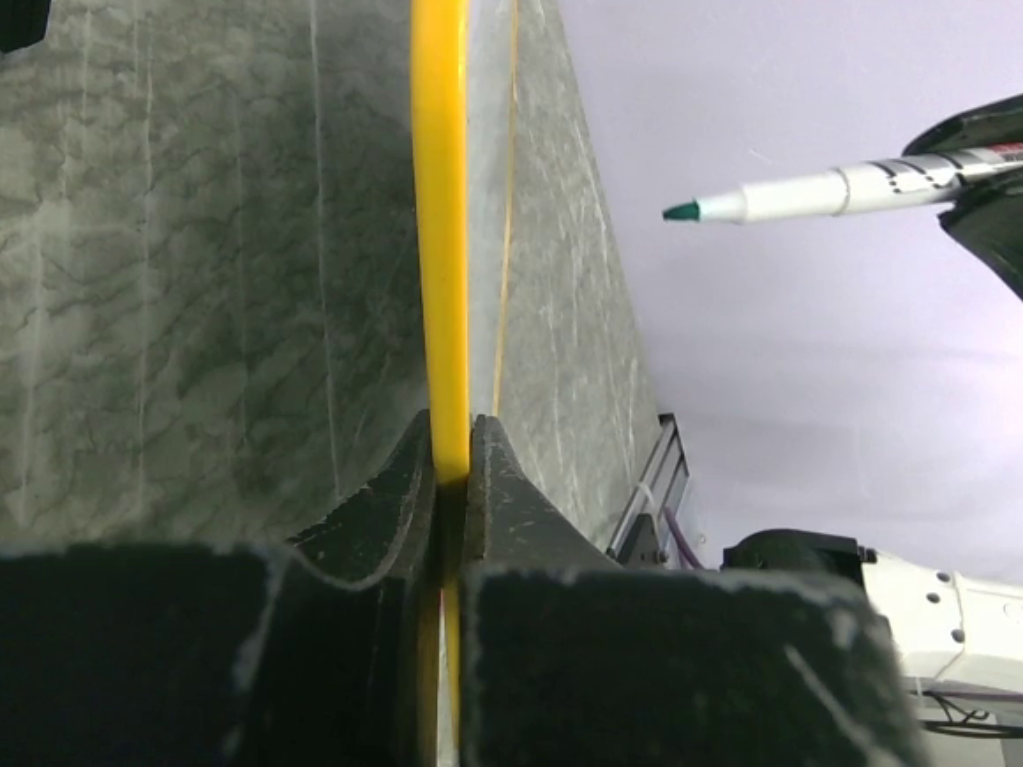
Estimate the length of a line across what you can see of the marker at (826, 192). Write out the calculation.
Real span ≈ 7.1 cm
Edges: (663, 214), (1020, 167)
Span in the image = √((1020 - 663)² + (214 - 167)²) = 360 px
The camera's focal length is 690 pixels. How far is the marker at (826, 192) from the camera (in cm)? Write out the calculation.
Depth = focal length × real span / span in the image = 690 × 7.1 / 360 = 13.6 cm
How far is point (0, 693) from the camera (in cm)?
3.0
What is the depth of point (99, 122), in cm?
18.4
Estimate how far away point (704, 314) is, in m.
0.688
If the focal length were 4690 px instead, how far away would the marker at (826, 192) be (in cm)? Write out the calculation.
Depth = focal length × real span / span in the image = 4690 × 7.1 / 360 = 92.5 cm
